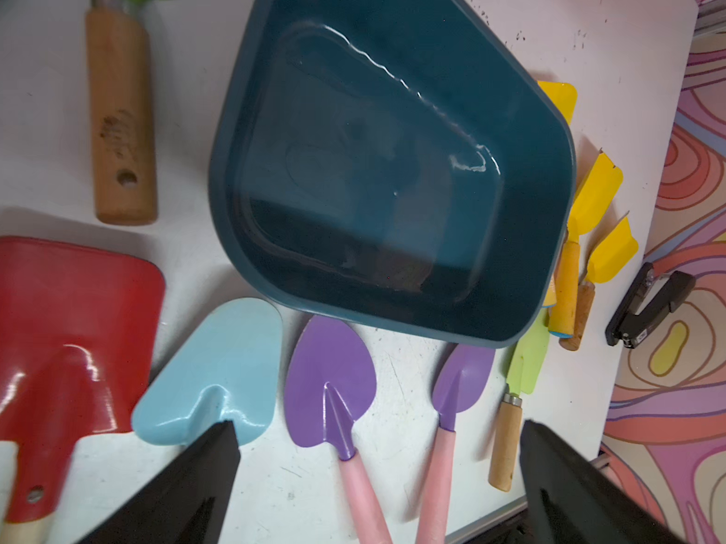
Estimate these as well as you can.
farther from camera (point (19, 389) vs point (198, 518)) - point (19, 389)
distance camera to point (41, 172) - 141 mm
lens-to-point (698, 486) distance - 462 mm
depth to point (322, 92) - 191 mm
